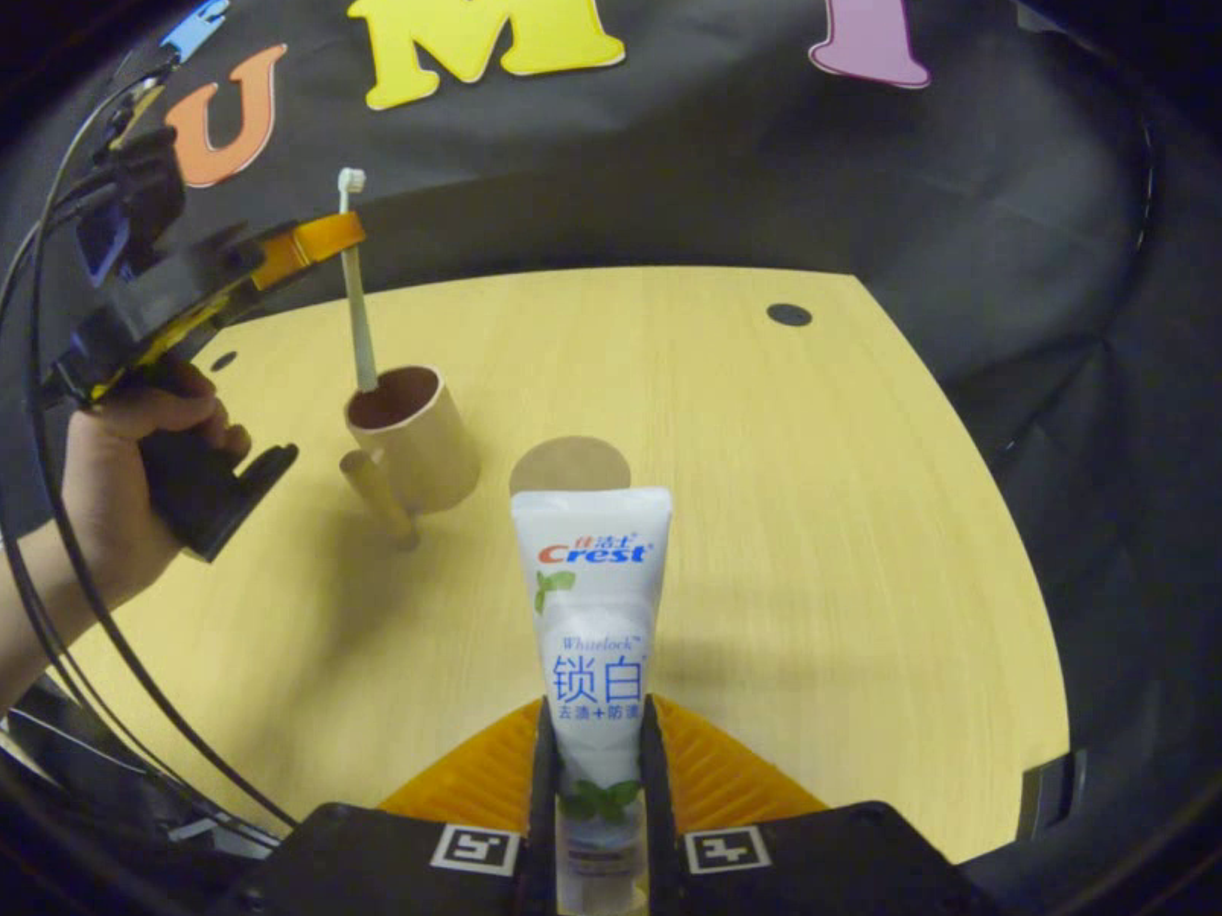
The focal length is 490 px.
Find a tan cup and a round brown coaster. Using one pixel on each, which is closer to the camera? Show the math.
Tan cup: at (416, 440), depth ≈ 29.9 cm
Round brown coaster: at (569, 463), depth ≈ 37.8 cm
Comparison: 29.9 < 37.8
Closer to the camera: tan cup
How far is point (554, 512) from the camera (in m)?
0.140
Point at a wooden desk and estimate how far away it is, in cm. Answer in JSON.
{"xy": [819, 534], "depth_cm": 32.3}
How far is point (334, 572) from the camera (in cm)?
32.0
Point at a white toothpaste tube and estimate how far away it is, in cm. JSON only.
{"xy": [592, 610], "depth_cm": 12.8}
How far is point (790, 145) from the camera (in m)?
0.427
